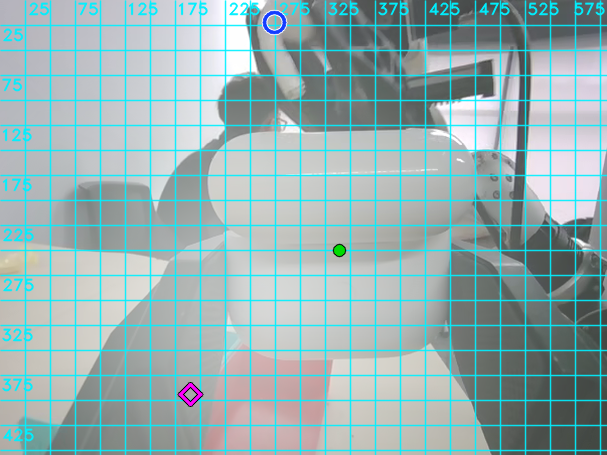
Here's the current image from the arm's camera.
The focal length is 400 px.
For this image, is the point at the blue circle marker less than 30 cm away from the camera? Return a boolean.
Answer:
True
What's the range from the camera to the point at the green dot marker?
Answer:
8.6 cm
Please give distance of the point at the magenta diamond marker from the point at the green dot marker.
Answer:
4.0 cm
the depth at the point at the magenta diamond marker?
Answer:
6.6 cm
